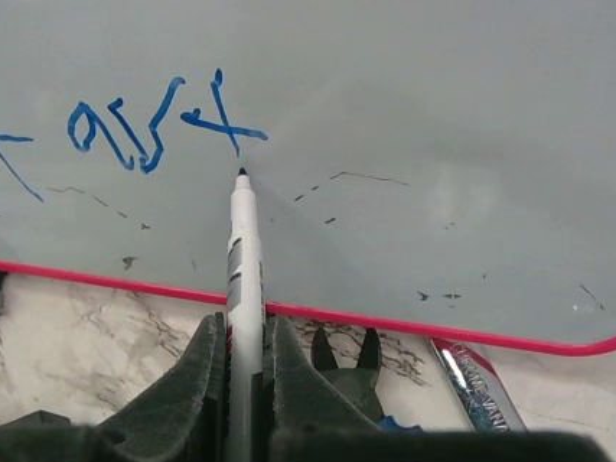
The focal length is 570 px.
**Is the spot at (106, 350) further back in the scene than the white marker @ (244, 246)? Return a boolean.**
True

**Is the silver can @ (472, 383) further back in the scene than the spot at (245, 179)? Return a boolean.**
True

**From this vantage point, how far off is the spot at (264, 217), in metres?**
0.199 metres.

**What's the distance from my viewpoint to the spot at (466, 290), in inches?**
7.9 inches.

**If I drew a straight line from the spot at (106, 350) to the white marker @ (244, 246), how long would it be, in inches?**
5.3 inches.

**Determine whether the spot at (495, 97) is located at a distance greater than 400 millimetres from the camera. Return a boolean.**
False

